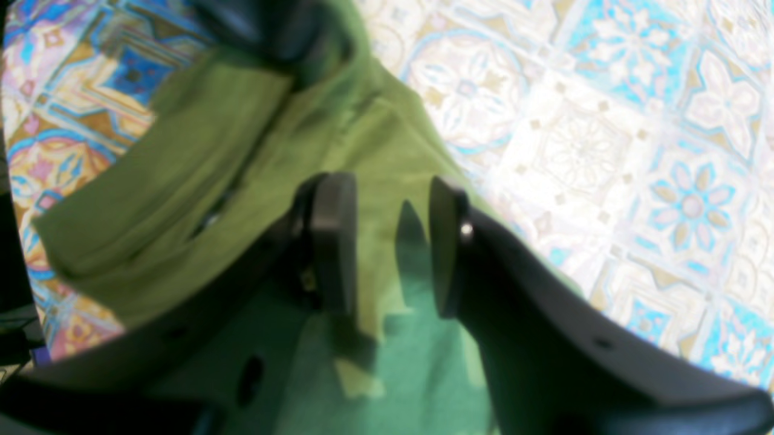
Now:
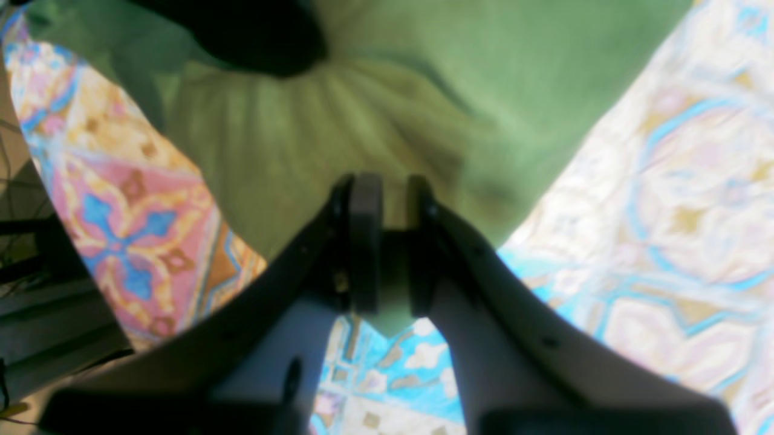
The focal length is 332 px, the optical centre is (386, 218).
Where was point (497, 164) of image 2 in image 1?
[440, 416]
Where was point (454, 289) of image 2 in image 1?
on the gripper
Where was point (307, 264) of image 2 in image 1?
on the gripper
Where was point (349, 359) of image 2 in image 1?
out of view
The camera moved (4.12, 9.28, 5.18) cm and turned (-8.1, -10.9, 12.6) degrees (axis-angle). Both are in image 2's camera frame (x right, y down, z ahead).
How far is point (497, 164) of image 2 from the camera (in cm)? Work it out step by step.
Match in image 1: (440, 416)
Lens distortion: small
With the camera's turn undone = (440, 416) rotated by (8.1, 10.9, -12.6) degrees = (539, 344)
Parallax in y = 344 - 164 = 180 px
Pixels from centre = 344 - 218 = 126 px
Depth = (focal length * move down - pixels from centre * move ahead) / parallax = (332 * 9.28 - 126 * 5.18) / 180 = (3080.96 - 652.68) / 180 = 2428.28 / 180 = 13.5 cm
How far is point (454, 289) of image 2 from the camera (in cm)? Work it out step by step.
Match in image 1: it moves with the camera, so can't triangulate
Depth: about 8.2 cm
